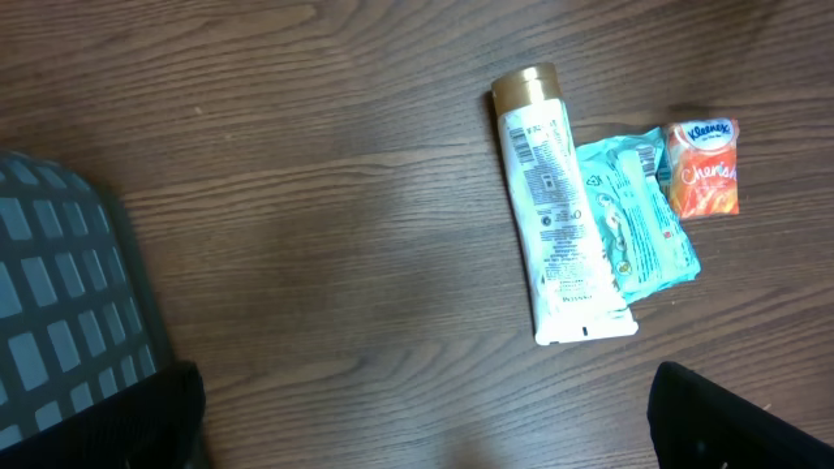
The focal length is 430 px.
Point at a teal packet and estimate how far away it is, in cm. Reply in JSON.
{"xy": [649, 252], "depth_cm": 31.9}
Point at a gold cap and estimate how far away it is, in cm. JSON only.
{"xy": [525, 86], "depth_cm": 29.5}
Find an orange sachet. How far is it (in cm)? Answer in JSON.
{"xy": [701, 183], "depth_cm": 31.2}
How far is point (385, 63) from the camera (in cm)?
33.3
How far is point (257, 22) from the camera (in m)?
0.328
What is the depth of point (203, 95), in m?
0.332
